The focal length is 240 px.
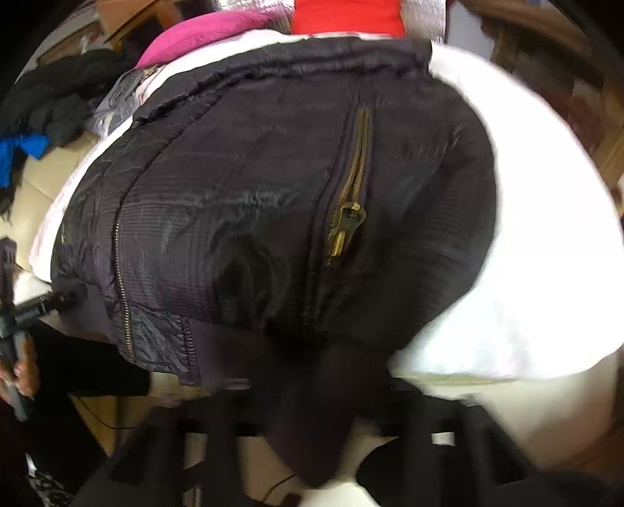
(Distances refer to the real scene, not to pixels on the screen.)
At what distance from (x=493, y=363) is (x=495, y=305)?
38mm

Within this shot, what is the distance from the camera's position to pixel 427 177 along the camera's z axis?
137mm

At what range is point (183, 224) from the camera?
13.9cm

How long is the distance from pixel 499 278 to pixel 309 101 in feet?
0.746

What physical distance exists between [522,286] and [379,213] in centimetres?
11.7

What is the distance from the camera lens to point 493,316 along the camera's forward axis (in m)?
0.121

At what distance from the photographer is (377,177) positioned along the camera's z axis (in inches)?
5.47

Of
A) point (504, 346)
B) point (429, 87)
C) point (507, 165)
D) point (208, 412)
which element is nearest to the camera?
point (208, 412)

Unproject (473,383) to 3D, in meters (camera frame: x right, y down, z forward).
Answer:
(0.099, 0.069, 0.117)

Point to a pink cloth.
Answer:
(210,31)

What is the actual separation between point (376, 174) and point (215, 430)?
15.4 centimetres

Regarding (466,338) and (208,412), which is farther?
(466,338)

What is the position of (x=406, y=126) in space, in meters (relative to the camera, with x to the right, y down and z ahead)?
(0.076, -0.123, 0.162)

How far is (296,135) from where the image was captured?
0.555 ft

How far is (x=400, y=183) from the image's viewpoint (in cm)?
13.6

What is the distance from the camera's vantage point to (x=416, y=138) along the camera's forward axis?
0.502 feet

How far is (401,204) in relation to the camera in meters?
0.132

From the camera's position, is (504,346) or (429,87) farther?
(429,87)
